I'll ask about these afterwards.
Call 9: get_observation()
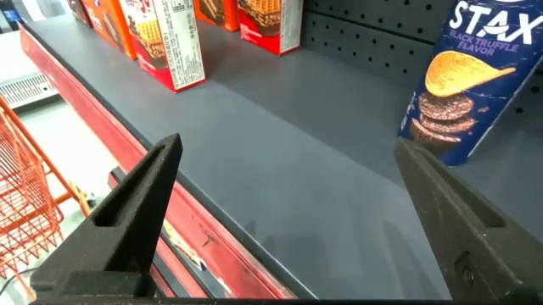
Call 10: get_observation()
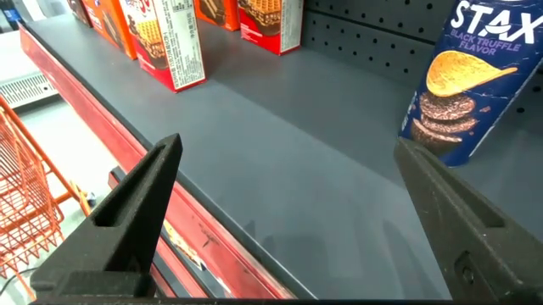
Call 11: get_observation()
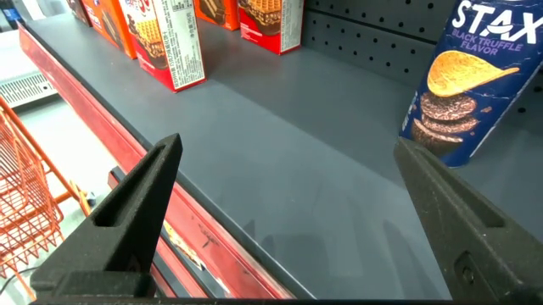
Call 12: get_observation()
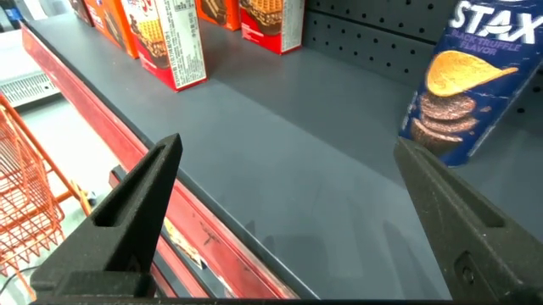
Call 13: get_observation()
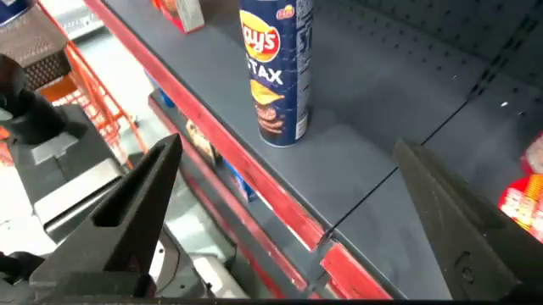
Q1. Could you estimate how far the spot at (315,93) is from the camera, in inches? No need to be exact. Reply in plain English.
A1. The camera sees the spot at (315,93) at a depth of 17 inches.

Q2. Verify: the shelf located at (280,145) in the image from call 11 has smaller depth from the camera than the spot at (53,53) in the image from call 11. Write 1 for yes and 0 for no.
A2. 1

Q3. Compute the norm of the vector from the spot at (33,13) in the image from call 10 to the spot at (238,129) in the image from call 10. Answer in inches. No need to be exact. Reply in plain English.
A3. Taking depth into account, the spot at (33,13) in the image from call 10 and the spot at (238,129) in the image from call 10 are 71 inches apart.

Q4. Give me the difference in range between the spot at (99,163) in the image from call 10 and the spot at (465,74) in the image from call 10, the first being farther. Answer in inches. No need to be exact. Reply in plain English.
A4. The camera's distance to the spot at (99,163) in the image from call 10 is greater than its distance to the spot at (465,74) in the image from call 10 by 49 inches.

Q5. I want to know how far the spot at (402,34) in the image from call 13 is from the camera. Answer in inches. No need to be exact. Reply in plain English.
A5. The camera is separated from the spot at (402,34) in the image from call 13 by 17 inches.

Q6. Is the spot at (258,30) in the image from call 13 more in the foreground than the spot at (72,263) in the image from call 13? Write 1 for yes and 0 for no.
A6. 0

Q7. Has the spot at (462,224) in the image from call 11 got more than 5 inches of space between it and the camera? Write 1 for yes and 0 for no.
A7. 0

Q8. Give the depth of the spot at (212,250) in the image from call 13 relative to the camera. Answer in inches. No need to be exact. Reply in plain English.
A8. From the lens, the spot at (212,250) in the image from call 13 is about 45 inches away.

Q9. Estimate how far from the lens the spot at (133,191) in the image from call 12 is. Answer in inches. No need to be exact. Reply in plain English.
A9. From where the picture was taken, the spot at (133,191) in the image from call 12 is about 4 inches away.

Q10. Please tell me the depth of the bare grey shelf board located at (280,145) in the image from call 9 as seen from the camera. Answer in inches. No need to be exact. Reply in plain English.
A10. The distance between the camera and the bare grey shelf board located at (280,145) in the image from call 9 comes out to 11 inches.

